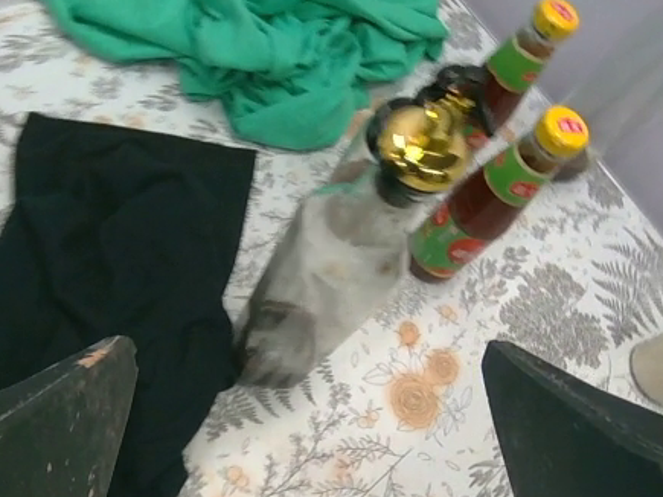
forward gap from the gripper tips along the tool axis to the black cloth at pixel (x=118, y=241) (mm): 186
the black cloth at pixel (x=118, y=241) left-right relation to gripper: left
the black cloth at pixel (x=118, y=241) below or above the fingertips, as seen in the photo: above
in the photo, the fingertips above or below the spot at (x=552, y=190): below
